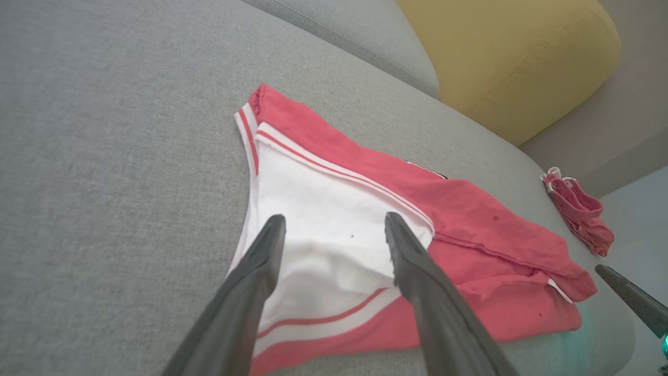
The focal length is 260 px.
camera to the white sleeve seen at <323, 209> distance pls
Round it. 18 cm
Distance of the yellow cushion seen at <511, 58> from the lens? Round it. 59 cm
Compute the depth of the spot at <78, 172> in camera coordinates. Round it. 13 cm
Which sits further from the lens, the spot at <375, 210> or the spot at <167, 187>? the spot at <375, 210>
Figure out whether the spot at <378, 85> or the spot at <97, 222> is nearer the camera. the spot at <97, 222>
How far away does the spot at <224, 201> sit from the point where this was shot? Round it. 16 cm
